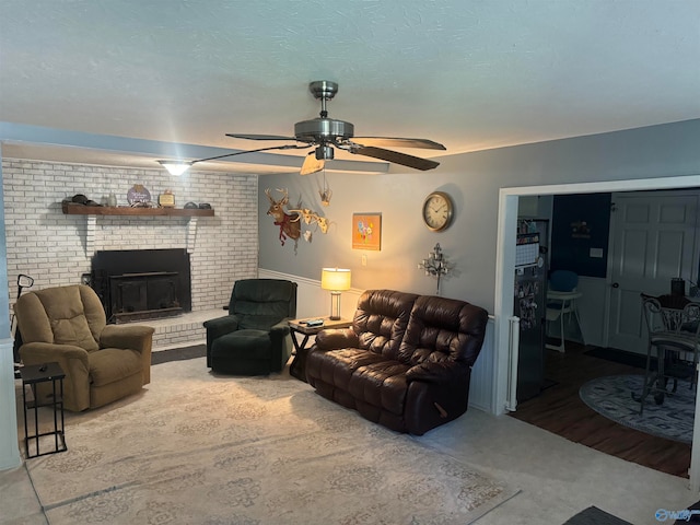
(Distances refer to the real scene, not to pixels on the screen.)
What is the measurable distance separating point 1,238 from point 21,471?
1.55 meters

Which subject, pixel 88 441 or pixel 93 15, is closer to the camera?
pixel 93 15

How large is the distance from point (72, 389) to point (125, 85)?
9.45 ft

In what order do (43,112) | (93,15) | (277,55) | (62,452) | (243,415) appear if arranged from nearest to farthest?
(93,15), (277,55), (43,112), (62,452), (243,415)

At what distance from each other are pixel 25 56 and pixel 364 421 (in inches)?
132

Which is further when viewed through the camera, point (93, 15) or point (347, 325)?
point (347, 325)

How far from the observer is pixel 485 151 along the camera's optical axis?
4258 millimetres

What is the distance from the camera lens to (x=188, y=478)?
3.18 meters

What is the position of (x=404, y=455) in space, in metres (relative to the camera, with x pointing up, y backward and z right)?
(-1.39, -3.52, 0.39)

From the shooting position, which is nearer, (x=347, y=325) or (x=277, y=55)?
(x=277, y=55)

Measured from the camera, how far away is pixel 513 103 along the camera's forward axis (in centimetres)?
251

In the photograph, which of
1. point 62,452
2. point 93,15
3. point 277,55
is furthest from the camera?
point 62,452

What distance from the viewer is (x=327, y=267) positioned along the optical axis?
612cm

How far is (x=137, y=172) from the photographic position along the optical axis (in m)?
6.16

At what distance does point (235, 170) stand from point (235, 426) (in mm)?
3317

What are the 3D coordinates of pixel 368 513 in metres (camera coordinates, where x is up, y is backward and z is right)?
(-1.45, -2.83, 0.10)

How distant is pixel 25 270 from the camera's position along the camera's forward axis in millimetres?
5508

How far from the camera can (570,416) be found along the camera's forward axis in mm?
4277

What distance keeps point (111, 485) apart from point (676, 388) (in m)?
5.11

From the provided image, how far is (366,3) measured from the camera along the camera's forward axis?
4.43 feet

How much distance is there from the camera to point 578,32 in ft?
5.08

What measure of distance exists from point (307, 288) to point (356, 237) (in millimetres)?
1216

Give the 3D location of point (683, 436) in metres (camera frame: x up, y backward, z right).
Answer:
(-1.39, -3.88, 2.65)
